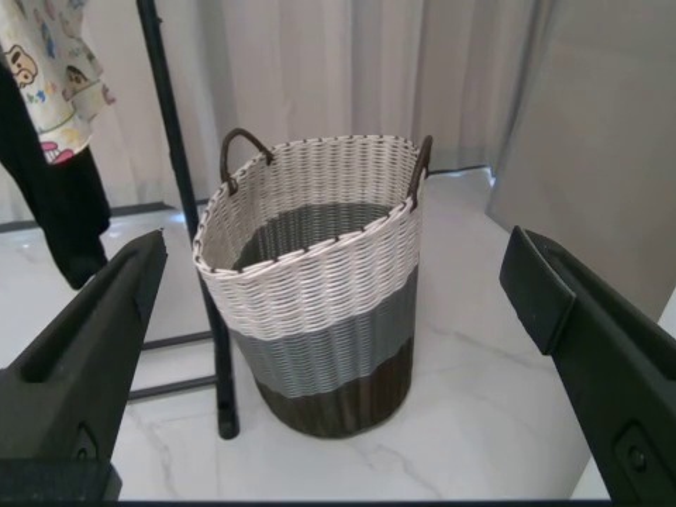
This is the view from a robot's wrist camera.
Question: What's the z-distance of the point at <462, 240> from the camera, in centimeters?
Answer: 141.5cm

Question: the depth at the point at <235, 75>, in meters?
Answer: 1.400m

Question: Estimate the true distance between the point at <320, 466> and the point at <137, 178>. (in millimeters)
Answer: 1197mm

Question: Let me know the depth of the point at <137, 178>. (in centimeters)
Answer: 155.9cm

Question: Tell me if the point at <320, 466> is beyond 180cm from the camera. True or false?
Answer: False

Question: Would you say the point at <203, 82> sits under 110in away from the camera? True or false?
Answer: True

